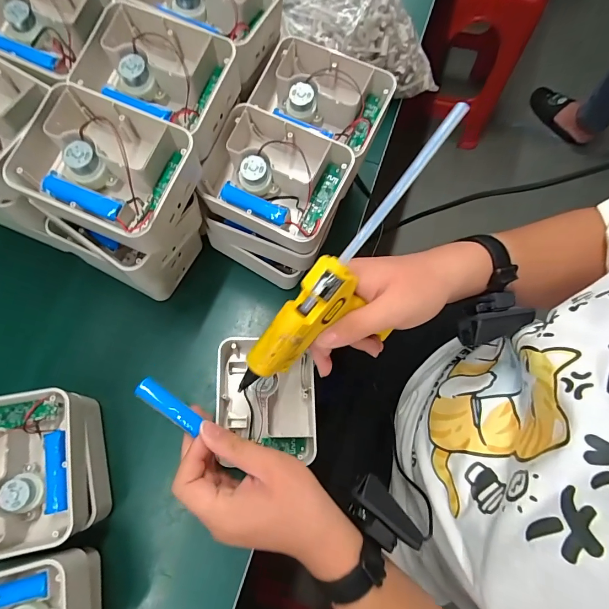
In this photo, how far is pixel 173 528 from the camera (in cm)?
32.7

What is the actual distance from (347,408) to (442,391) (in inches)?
8.49

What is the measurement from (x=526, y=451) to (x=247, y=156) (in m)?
0.35

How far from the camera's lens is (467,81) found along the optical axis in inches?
61.44

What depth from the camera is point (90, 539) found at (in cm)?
31.1

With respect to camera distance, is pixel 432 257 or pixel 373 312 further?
pixel 432 257

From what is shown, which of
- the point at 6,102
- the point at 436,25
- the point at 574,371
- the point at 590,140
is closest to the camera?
the point at 574,371

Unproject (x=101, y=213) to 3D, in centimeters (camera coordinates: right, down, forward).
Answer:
(-16.3, -7.1, 27.1)

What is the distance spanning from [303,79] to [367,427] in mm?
493

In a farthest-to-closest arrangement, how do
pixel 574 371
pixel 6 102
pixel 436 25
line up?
pixel 436 25 > pixel 6 102 > pixel 574 371

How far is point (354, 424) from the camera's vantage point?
58.6cm

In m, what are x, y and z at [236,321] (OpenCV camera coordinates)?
(-0.084, 0.022, 0.412)

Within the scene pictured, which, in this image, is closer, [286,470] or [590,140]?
[286,470]

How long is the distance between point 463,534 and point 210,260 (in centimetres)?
39.2

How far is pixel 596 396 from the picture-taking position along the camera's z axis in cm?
24.6

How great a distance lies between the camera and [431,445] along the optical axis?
38.6cm

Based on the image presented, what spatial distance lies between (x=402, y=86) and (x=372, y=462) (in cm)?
55.4

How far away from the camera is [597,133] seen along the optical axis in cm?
150.2

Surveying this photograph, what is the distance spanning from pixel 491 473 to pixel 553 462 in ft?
0.28

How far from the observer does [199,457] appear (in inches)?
10.63

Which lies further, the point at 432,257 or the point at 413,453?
the point at 413,453

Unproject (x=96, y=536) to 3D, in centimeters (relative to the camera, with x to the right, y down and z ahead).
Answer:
(-20.9, 23.4, 31.6)

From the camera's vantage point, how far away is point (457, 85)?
5.182 feet
